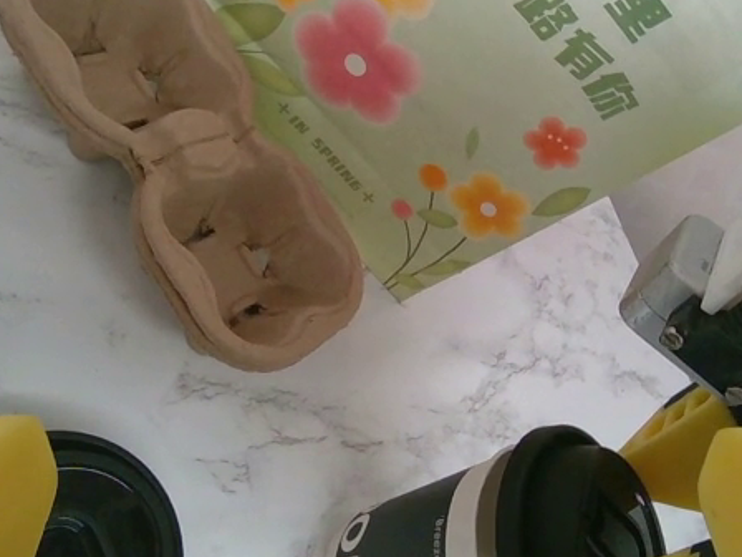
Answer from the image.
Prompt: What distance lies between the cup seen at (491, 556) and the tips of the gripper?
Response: 15.2 centimeters in a straight line.

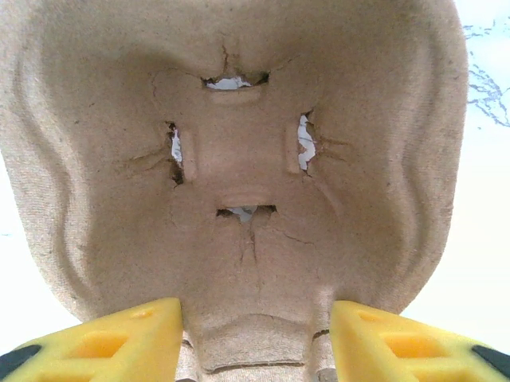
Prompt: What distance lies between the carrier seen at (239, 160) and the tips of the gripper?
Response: 5.2 centimeters in a straight line.

